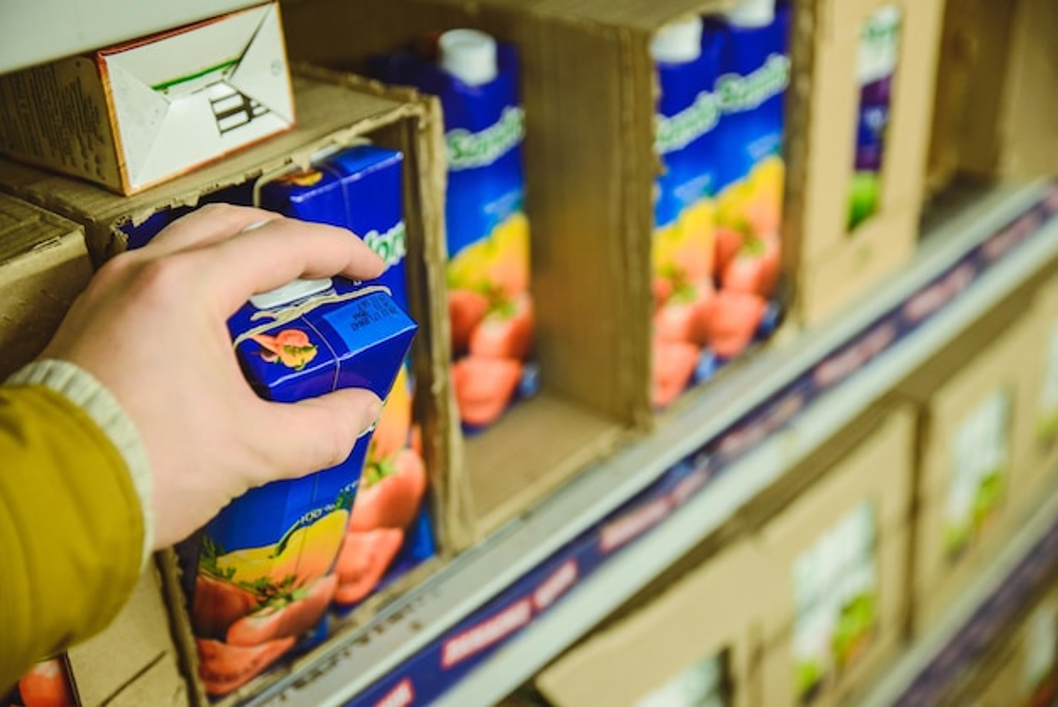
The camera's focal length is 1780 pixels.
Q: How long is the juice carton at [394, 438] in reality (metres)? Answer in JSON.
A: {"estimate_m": 0.224}
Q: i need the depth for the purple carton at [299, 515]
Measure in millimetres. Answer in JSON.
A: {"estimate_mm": 829}
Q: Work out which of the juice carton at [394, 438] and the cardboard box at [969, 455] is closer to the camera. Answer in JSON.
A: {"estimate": "juice carton"}
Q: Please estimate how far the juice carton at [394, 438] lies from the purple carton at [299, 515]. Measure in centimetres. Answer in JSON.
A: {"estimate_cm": 10.7}
